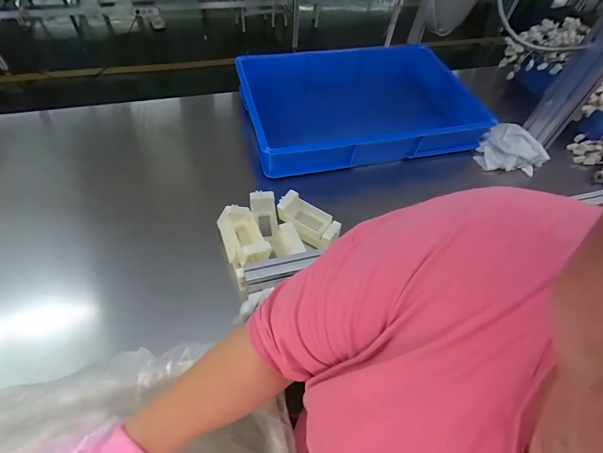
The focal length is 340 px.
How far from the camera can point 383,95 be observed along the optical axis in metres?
1.114

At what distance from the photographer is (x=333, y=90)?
1186 mm

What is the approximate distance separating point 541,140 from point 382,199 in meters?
0.437

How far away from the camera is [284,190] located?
0.863 meters

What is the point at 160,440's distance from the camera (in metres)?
0.311

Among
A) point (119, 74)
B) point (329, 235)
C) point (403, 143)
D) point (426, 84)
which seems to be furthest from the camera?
point (119, 74)

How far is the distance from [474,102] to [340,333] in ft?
3.525

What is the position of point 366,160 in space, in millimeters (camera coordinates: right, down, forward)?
(162, -164, 857)

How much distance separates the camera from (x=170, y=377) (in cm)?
38.5

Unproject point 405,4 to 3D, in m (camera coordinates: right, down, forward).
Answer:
(0.738, -1.572, 2.425)

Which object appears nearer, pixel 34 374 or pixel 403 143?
pixel 403 143

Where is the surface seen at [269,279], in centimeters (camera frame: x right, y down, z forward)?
(-5.1, 8.3, 53.5)

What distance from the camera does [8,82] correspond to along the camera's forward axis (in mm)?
2106

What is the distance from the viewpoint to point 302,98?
4.205 feet

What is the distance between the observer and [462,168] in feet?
3.165

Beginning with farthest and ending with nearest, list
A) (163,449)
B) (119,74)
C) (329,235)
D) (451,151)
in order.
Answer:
(119,74), (451,151), (329,235), (163,449)

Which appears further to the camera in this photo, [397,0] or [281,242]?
[397,0]

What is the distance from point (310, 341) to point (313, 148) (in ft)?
1.822

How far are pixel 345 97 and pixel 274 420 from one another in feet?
3.416

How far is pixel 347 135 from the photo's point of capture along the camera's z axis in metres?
1.313

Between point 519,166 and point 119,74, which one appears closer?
point 519,166

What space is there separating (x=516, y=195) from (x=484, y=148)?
0.800 metres

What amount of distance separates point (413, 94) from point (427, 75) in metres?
0.068
